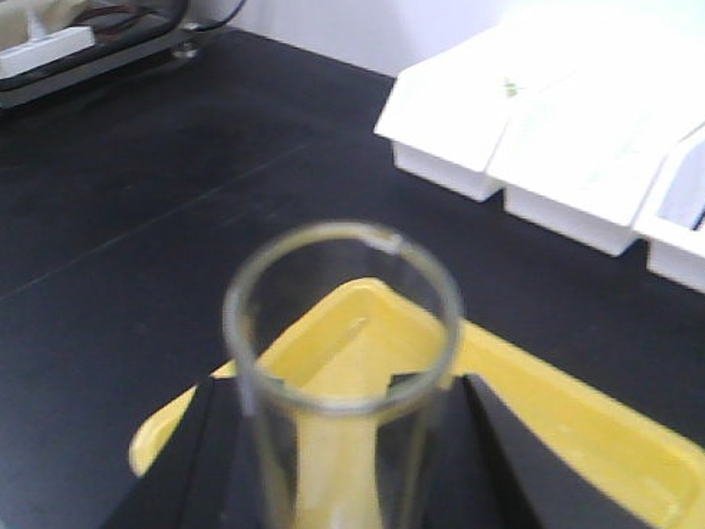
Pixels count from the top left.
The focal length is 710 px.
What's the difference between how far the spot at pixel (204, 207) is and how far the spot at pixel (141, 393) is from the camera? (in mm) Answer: by 227 mm
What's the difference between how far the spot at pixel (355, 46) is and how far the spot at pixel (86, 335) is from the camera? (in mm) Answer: by 468 mm
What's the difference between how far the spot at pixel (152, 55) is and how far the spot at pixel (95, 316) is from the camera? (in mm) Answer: by 496 mm
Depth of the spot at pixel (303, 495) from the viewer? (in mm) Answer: Close to 88 mm.
